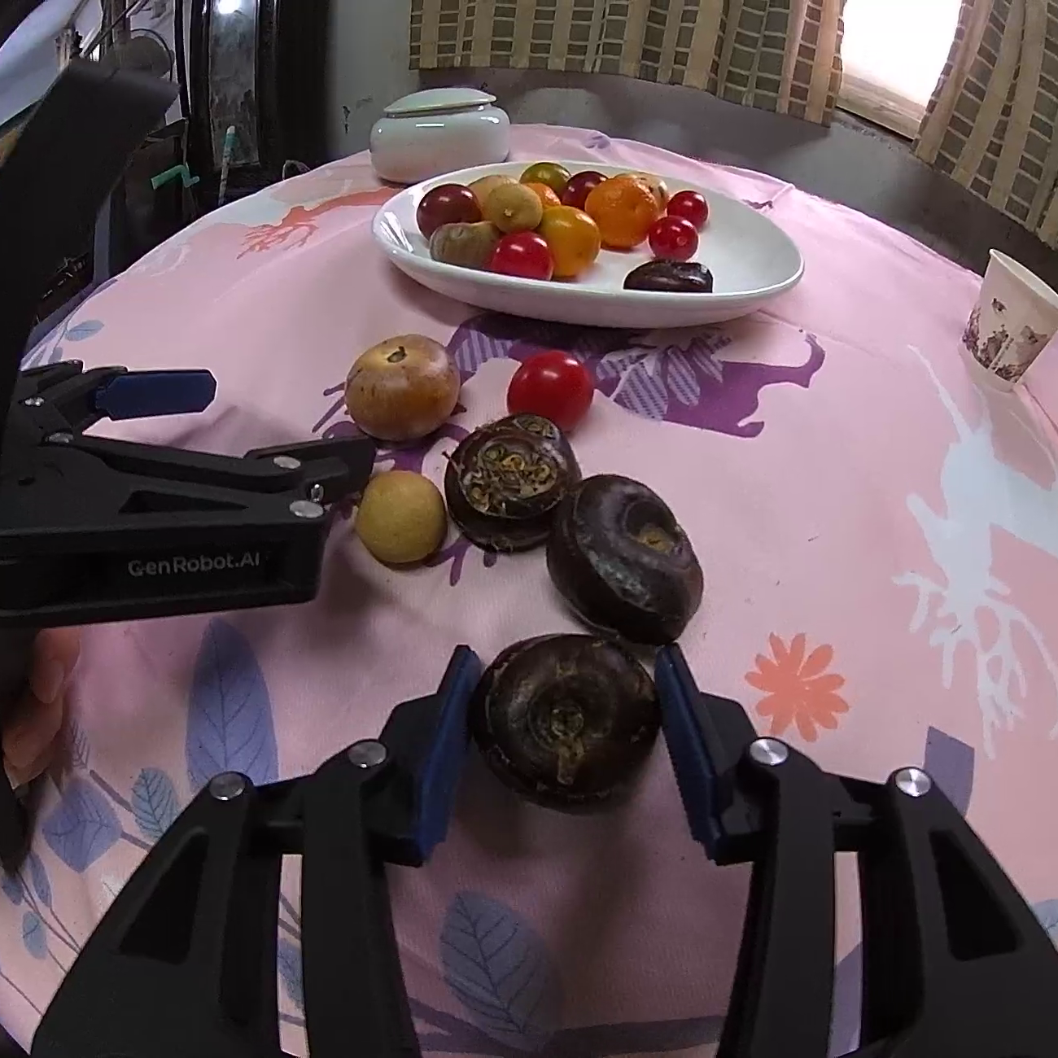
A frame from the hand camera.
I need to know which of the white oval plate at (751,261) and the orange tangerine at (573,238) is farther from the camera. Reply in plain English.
In terms of distance to the camera, between the white oval plate at (751,261) and the orange tangerine at (573,238) the larger belongs to the white oval plate.

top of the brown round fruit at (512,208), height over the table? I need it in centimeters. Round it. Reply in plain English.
The top of the brown round fruit at (512,208) is 5 centimetres above the table.

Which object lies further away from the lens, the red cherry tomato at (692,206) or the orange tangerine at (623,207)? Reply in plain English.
Of the red cherry tomato at (692,206) and the orange tangerine at (623,207), the one with the larger depth is the red cherry tomato.

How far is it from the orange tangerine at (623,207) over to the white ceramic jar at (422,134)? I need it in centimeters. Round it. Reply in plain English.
The Euclidean distance from the orange tangerine at (623,207) to the white ceramic jar at (422,134) measures 24 centimetres.

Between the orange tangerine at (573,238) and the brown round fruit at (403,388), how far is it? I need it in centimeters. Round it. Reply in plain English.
Straight-line distance, the brown round fruit at (403,388) to the orange tangerine at (573,238): 13 centimetres.

